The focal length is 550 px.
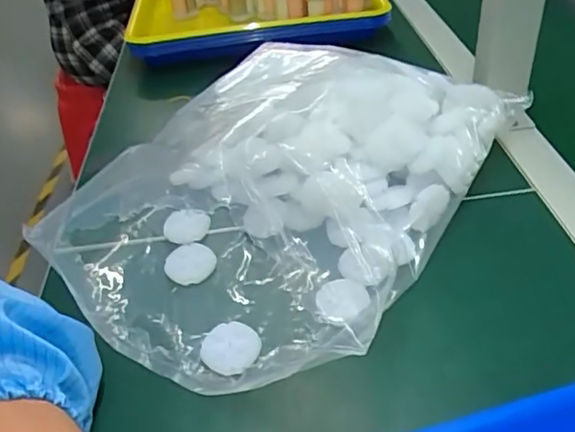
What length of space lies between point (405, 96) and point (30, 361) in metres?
0.316

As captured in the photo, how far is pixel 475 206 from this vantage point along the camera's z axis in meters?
0.422

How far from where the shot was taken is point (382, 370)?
13.82 inches

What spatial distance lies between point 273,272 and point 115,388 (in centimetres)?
13.2

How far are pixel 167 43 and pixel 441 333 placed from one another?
1.678ft

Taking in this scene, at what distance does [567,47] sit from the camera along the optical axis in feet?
1.490

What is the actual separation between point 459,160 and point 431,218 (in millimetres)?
55

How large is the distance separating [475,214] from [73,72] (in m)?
1.005

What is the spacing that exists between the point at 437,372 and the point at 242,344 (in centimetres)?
13.0

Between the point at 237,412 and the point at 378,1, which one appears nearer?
the point at 237,412

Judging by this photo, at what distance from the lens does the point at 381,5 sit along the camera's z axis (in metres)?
0.634

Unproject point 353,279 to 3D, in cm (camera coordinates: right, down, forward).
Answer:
(4.5, 4.4, 37.8)

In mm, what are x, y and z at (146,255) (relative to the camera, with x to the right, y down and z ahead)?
(-110, 31, 430)

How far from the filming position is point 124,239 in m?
0.444

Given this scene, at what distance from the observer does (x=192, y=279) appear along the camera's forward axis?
0.406 m

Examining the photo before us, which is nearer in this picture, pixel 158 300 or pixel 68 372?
pixel 68 372

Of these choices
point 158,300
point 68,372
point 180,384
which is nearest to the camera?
point 68,372

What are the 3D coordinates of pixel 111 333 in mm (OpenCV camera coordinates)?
(-118, 78, 369)

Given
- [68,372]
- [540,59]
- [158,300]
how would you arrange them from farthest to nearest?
1. [540,59]
2. [158,300]
3. [68,372]

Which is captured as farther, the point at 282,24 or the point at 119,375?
the point at 282,24

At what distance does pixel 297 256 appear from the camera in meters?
0.415

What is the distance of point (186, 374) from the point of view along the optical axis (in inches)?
13.52

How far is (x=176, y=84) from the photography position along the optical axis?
64.4 cm
